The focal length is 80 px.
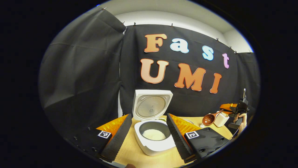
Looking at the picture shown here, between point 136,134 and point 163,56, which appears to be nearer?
point 136,134

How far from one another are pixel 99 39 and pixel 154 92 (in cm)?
68.0

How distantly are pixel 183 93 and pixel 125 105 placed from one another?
781mm

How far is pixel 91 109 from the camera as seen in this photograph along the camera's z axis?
1.518ft

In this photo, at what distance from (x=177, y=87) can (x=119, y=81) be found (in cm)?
70.5

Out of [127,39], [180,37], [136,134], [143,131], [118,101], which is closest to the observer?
[136,134]

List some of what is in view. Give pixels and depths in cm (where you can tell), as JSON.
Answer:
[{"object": "wooden spoon", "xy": [209, 119]}, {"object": "small white container", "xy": [220, 119]}, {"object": "rice cooker", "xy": [151, 126], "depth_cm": 46.9}, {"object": "table", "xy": [139, 156]}]

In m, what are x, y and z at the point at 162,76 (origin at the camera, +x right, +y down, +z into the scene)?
(0.141, -0.097, 0.795)

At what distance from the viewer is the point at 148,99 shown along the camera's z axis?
35.9cm

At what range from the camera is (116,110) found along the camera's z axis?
929 millimetres

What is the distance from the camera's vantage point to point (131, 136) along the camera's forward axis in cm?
42.0

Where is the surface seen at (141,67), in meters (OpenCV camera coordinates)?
(-0.088, -0.215, 0.819)

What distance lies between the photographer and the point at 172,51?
72.5 cm

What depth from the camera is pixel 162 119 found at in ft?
2.17

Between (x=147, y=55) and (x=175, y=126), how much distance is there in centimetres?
83.1

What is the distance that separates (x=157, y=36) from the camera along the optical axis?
72.4cm

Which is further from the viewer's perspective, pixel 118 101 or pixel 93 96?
pixel 118 101

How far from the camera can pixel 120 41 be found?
722 mm
